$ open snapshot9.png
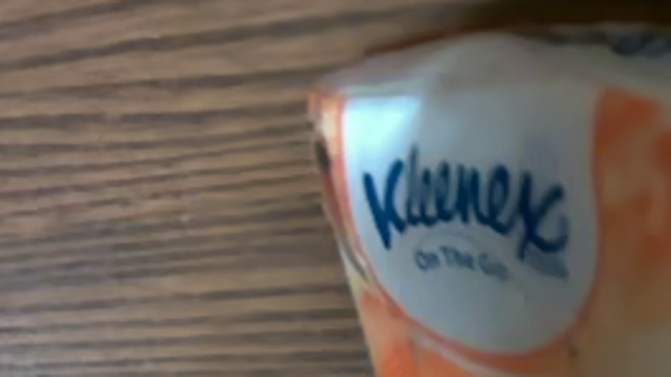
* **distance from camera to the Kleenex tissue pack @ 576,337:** 7.7 centimeters
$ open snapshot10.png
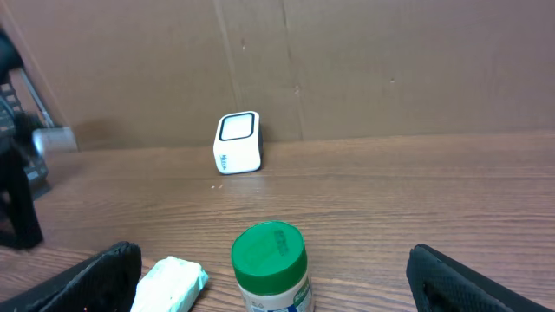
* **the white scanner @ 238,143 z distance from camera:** 54.2 centimeters
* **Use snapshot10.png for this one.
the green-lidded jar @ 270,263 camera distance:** 22.8 centimeters
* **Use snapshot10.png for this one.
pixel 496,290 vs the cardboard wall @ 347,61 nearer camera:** pixel 496,290
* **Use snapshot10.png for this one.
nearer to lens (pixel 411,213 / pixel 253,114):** pixel 411,213
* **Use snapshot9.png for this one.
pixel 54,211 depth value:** 14.1 centimeters
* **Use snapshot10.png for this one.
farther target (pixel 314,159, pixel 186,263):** pixel 314,159
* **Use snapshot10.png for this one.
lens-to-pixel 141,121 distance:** 78.6 centimeters
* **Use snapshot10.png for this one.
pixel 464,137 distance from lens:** 52.7 centimeters
